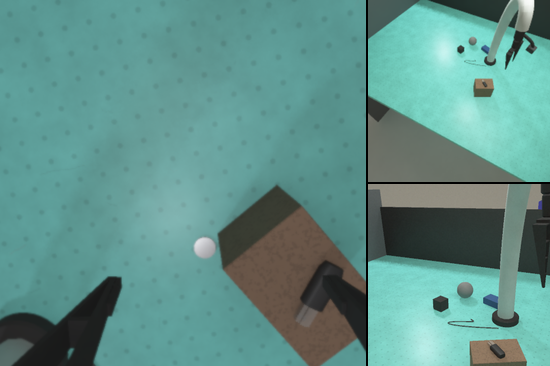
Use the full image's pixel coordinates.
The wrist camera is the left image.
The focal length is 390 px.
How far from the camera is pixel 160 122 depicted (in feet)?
1.24

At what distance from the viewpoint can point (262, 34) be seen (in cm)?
36.0

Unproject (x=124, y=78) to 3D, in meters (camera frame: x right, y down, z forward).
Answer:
(-0.055, -0.099, 0.372)

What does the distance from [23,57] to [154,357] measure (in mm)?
329

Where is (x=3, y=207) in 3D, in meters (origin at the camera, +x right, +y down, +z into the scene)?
(-0.180, 0.025, 0.397)

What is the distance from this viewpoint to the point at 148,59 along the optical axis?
1.209 feet

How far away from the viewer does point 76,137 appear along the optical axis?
1.256 feet

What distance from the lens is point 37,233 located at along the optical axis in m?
0.40

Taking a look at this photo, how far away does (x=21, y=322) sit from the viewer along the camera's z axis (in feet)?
1.30

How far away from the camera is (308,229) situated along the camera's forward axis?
0.29m

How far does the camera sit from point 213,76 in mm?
368

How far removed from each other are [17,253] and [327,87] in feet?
1.14

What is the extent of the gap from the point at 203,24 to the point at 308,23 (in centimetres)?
9.5

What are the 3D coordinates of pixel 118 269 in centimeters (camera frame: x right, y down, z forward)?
(-6.6, 8.8, 40.2)

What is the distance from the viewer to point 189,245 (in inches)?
15.54
